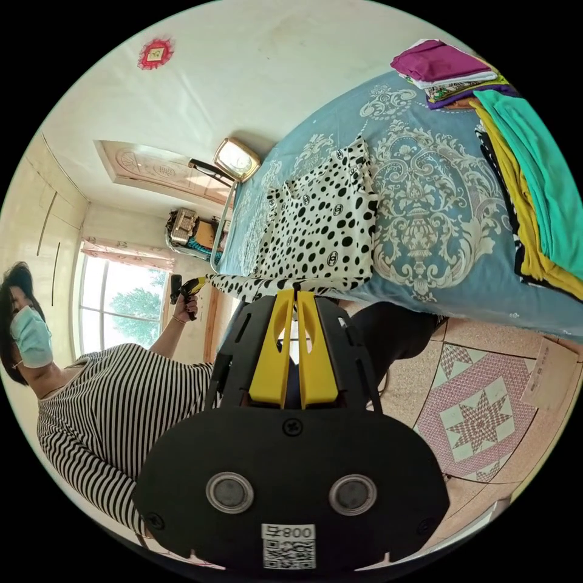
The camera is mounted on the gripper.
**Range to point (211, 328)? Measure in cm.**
~431.1 cm

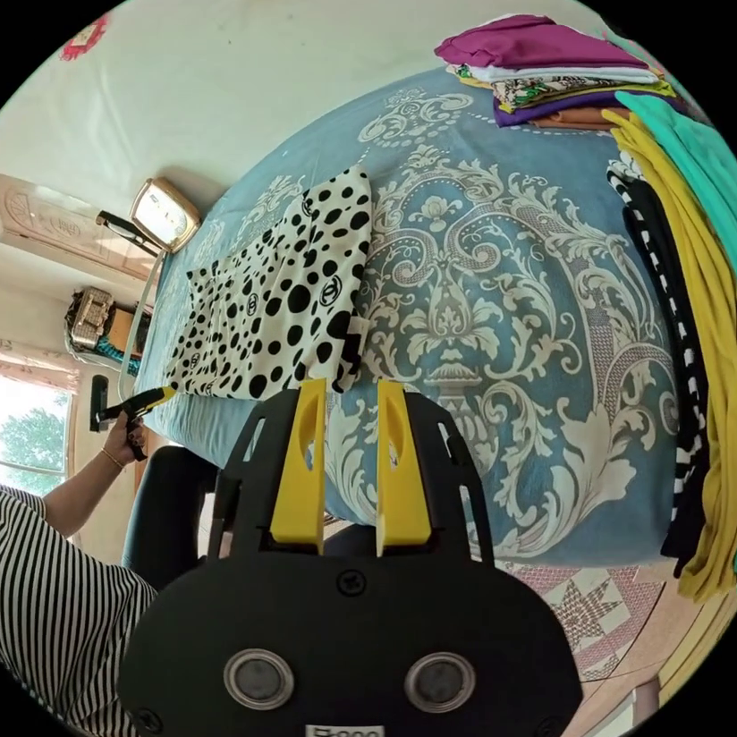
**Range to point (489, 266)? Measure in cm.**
~26.2 cm

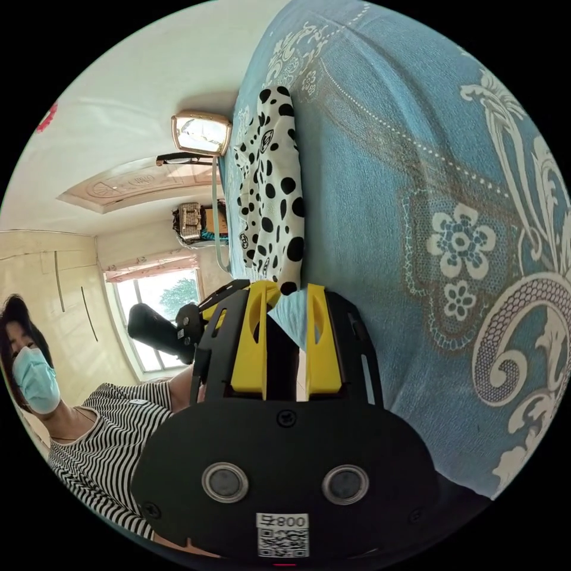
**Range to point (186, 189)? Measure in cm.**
~220.6 cm

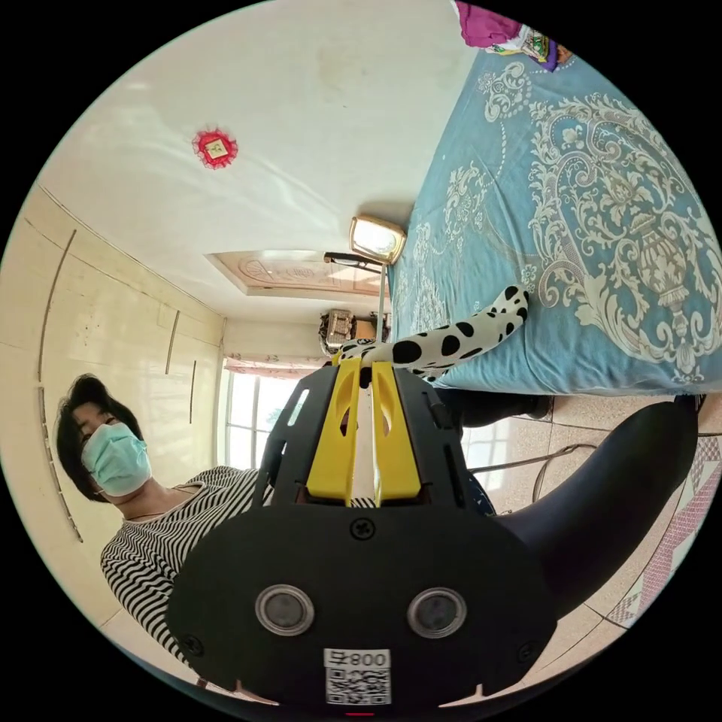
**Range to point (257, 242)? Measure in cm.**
~183.7 cm

